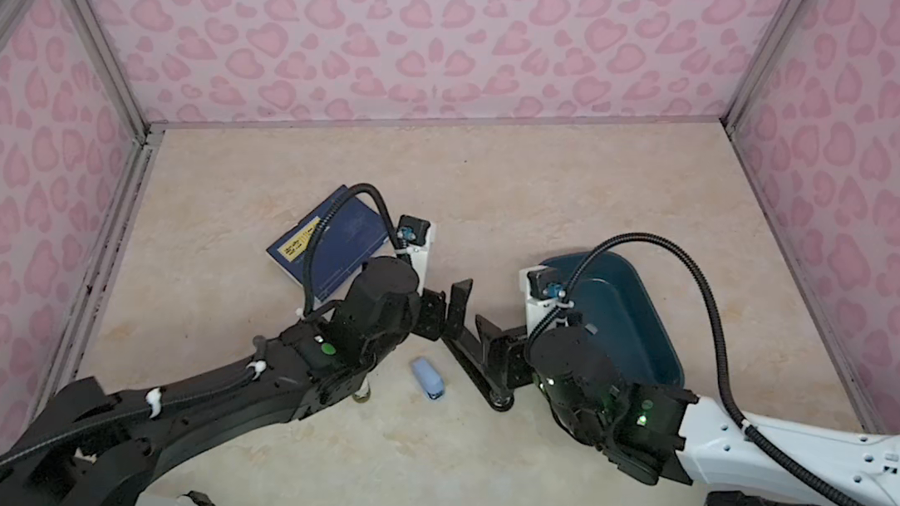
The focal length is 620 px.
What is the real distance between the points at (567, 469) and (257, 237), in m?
0.601
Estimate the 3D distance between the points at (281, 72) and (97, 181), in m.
0.392
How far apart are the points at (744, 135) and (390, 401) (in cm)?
89.0
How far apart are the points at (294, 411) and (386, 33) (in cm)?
72.1
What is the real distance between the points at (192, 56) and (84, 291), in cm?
45.1
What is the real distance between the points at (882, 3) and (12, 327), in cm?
132.6
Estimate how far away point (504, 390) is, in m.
0.850
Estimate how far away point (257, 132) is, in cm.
123.1
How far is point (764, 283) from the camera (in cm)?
101.2
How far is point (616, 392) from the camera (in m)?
0.605
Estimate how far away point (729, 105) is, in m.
1.233
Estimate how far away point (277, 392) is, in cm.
55.1
